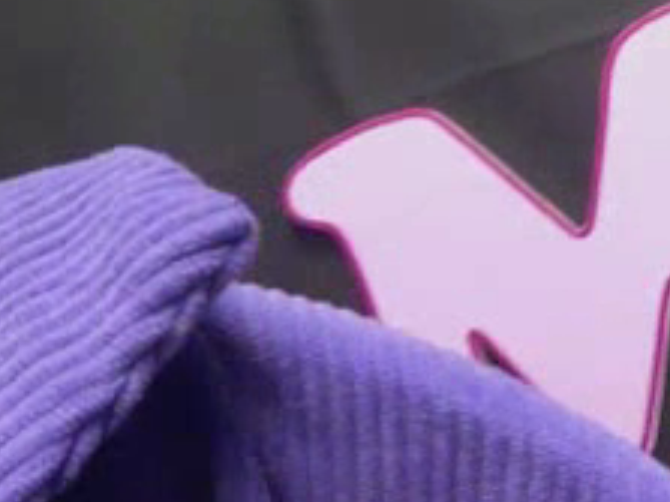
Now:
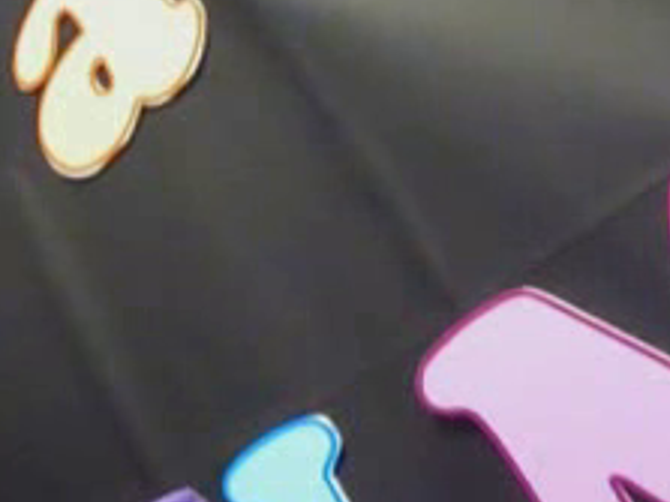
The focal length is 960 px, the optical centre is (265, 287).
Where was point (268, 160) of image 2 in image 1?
out of view
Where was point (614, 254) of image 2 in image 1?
[533, 96]
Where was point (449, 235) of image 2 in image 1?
[359, 40]
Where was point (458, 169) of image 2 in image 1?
out of view
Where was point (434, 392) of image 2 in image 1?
[301, 198]
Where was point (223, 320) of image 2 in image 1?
[81, 86]
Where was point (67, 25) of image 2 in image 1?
out of view
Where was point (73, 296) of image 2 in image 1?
out of view
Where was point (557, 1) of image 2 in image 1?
out of view
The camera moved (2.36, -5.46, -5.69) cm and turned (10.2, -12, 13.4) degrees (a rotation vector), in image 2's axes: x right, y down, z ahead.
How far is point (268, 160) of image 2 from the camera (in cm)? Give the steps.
In image 1: out of view, so can't triangulate
Depth ≈ 74.4 cm
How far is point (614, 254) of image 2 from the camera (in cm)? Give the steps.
In image 1: (533, 96)
Lens distortion: too large to triangulate
Depth ≈ 56.2 cm
